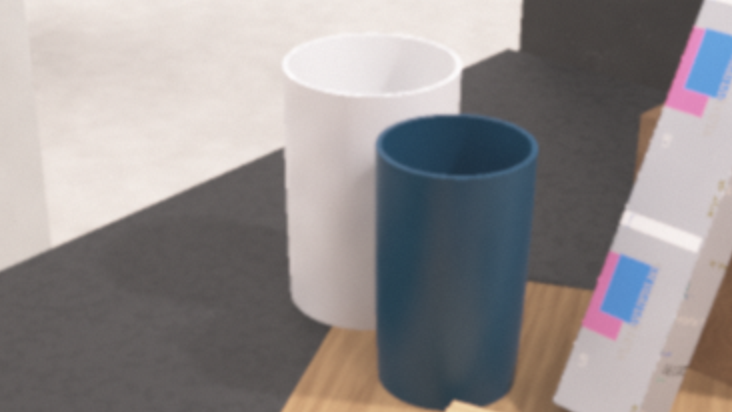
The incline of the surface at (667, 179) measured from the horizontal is 63 degrees.
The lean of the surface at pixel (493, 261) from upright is 1 degree.
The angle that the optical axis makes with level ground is 26 degrees.
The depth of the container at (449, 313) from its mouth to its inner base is 12.4 cm.
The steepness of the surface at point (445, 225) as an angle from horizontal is 90 degrees.
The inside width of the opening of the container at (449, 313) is 7.1 cm.
